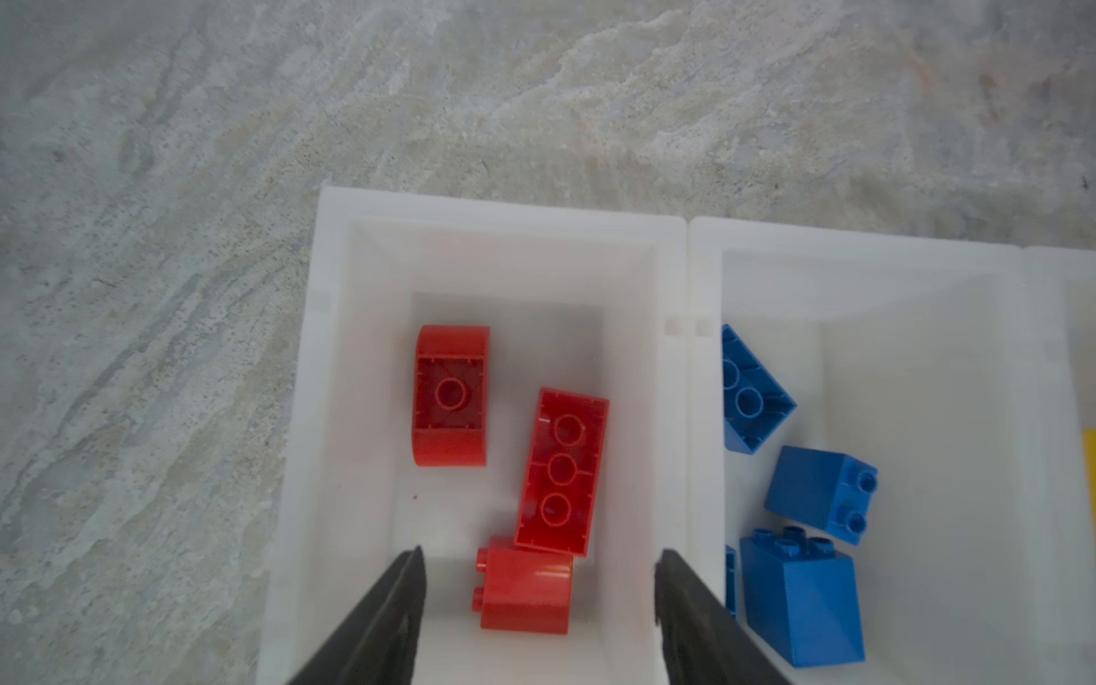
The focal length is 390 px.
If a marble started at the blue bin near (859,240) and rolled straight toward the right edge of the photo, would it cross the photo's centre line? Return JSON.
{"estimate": "no"}
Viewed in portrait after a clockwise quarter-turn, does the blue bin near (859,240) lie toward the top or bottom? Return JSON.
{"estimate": "bottom"}
